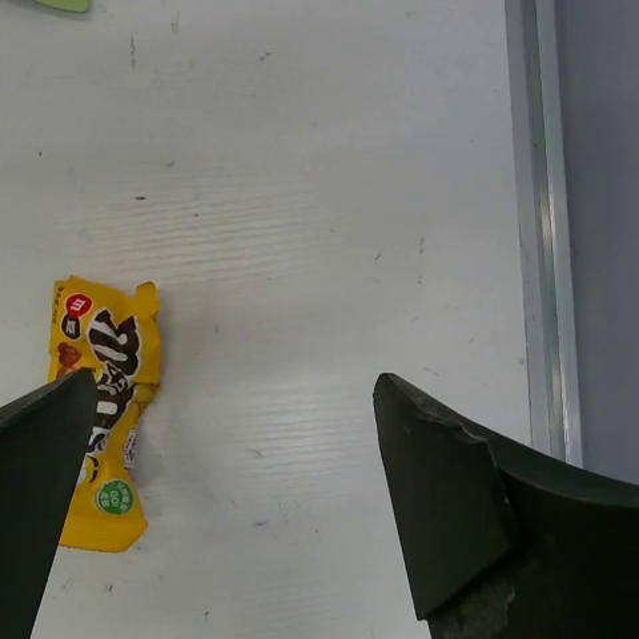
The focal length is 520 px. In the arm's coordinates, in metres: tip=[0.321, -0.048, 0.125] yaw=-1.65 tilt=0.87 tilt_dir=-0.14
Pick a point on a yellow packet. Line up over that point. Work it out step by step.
Yellow packet: at (105, 333)
Where the gripper would land: (226, 356)
Offset right in the picture ≈ -0.053 m
Offset up in the picture ≈ 0.012 m
Picture right, in the arm's axes = (cos(yaw), sin(yaw)) = (cos(-1.65), sin(-1.65)) = (-0.079, -0.997)
Picture up, in the arm's axes = (-sin(yaw), cos(yaw)) = (0.997, -0.079)
Move = offset right × picture right + offset up × picture up = -0.053 × (-0.079, -0.997) + 0.012 × (0.997, -0.079) = (0.016, 0.052) m
Target = tip + move = (0.321, -0.048) + (0.016, 0.052) = (0.337, 0.004) m
Distance to move = √(0.016² + 0.052²) = 0.054 m
Lined up to begin with (within 0.02 m)? 0.054 ≥ 0.02, so no
